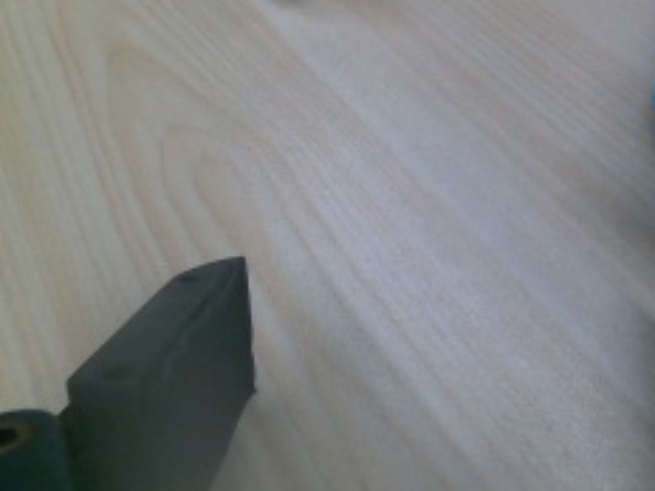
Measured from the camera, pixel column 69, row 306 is 5.1 inches away.
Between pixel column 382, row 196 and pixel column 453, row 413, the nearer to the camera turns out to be pixel column 453, row 413.
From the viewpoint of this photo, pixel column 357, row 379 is 4.3 inches away.
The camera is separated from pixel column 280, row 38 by 6.4 inches.
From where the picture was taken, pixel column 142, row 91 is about 6.3 inches away.
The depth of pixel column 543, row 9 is 5.9 inches.
